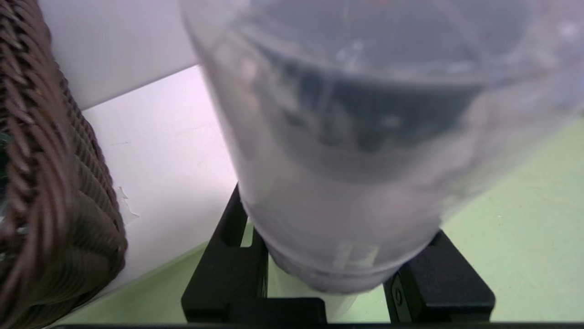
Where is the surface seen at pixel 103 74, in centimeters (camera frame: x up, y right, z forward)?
(7.5, -15.3, 23.7)

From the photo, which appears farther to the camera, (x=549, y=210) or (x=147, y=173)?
(x=147, y=173)

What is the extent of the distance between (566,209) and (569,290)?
0.157 feet

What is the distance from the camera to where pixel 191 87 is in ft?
0.84

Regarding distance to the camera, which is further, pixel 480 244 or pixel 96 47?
pixel 96 47

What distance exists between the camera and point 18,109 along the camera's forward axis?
0.340 feet

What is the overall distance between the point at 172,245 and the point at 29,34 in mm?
127

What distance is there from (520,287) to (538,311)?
0.01 meters

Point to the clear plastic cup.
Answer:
(356,191)

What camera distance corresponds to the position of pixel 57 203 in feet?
0.30

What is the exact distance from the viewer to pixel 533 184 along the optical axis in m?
0.18

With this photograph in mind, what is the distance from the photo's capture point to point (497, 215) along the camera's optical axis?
0.17 m

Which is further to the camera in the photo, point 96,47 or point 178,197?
point 96,47

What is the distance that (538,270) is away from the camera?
0.509 feet

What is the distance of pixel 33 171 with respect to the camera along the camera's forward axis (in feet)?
0.30

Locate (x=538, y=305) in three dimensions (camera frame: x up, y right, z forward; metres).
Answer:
(-0.070, 0.124, 0.147)

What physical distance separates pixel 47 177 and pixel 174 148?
5.11 inches

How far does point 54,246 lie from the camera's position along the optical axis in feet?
0.29
